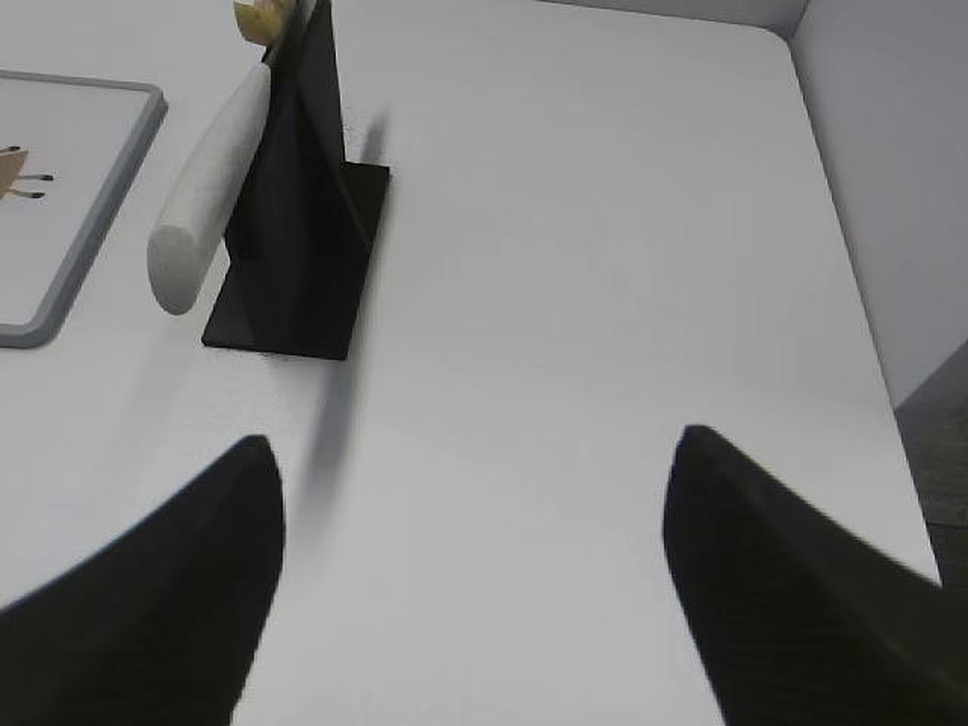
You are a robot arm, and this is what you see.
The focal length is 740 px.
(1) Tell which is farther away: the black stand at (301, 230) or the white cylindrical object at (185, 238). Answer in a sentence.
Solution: Between the black stand at (301, 230) and the white cylindrical object at (185, 238), the one lying at greater depth is the black stand.
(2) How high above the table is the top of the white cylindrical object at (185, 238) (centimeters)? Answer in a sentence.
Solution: Measured up from the table, the highest point of the white cylindrical object at (185, 238) is at 14.7 centimetres.
